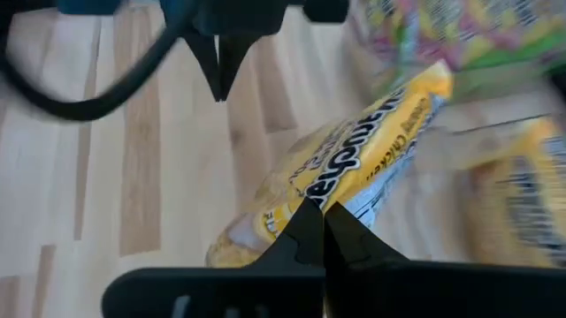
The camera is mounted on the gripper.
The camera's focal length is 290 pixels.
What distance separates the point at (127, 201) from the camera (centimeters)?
32.3
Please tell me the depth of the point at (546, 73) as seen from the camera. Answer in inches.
13.6
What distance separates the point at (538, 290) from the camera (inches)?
1.4
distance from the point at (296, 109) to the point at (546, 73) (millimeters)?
308
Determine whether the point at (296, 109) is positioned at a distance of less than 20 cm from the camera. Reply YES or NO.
NO.
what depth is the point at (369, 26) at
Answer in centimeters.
28.6
